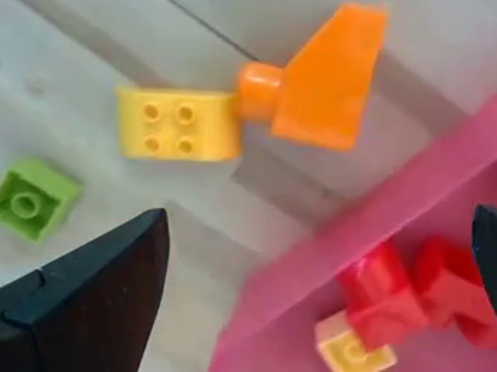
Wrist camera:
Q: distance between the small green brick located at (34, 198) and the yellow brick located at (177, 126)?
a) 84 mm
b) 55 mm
a) 84 mm
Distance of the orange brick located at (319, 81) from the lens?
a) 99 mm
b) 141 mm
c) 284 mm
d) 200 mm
d) 200 mm
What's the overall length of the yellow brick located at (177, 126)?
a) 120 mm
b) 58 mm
b) 58 mm
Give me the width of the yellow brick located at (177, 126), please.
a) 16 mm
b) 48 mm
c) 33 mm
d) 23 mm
c) 33 mm
